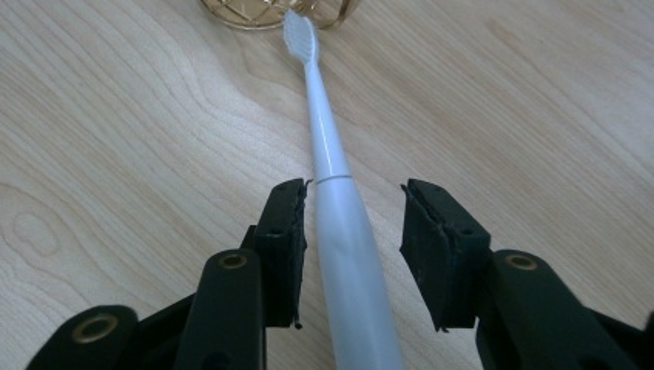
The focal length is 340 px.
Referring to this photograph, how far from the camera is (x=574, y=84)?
0.170m

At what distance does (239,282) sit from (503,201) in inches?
5.33

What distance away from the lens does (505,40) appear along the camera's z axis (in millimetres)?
174

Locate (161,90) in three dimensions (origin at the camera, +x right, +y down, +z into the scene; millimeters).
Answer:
(-80, -46, 162)

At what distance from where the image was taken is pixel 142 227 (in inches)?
5.81

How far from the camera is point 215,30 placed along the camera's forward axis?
0.170m

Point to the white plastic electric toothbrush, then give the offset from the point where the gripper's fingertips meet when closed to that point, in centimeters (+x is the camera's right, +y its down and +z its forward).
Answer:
(340, 224), offset (-0.3, 0.9, 2.2)

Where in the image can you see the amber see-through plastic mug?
(266, 11)

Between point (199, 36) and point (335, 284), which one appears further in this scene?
point (199, 36)

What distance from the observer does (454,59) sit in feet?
0.560

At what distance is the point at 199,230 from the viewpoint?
0.485 feet

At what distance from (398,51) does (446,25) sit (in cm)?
3.1

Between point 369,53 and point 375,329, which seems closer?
point 375,329

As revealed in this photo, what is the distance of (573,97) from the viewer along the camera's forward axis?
168 millimetres

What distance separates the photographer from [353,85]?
0.544 feet

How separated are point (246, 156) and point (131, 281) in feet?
0.238

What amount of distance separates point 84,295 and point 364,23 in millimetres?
182

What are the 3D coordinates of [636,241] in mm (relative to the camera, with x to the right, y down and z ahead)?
(142, 26, 153)

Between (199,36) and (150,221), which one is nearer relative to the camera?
(150,221)

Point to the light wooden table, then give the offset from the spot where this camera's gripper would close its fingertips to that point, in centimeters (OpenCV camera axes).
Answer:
[116, 139], offset (-10.7, -2.8, 4.4)
